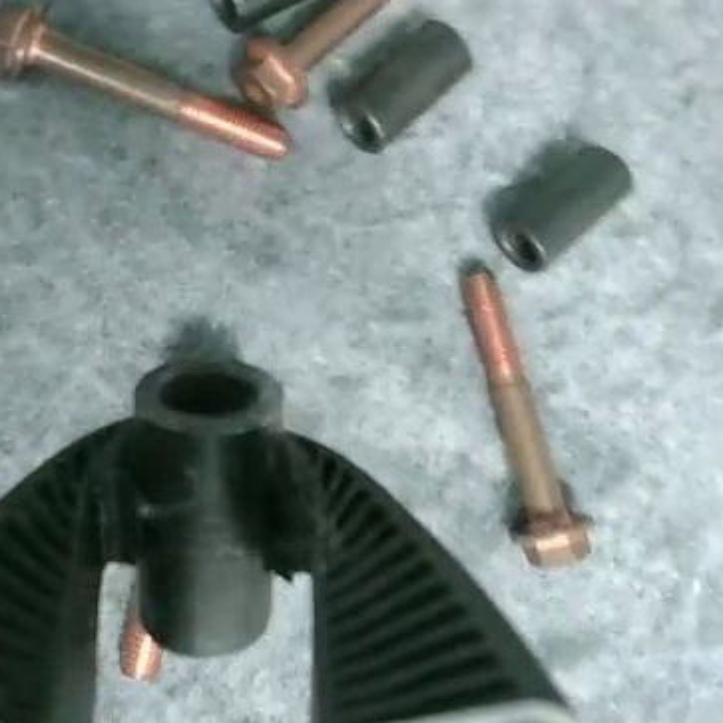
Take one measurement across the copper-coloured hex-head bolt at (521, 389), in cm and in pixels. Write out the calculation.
Physical size ≈ 7.1 cm
Opposite edges: (497, 283), (562, 566)
Size in the image = √((562 − 497)² + (566 − 283)²) = 290 px
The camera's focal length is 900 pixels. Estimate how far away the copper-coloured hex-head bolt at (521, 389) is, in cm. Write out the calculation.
Depth = focal length × physical size ÷ size in the image = 900 × 7.1 ÷ 290 = 22.0 cm
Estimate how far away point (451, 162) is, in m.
0.240
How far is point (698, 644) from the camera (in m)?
0.233
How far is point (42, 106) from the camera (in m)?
0.220
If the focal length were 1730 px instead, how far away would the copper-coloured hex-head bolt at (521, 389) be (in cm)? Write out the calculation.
Depth = focal length × physical size ÷ size in the image = 1730 × 7.1 ÷ 290 = 42.4 cm
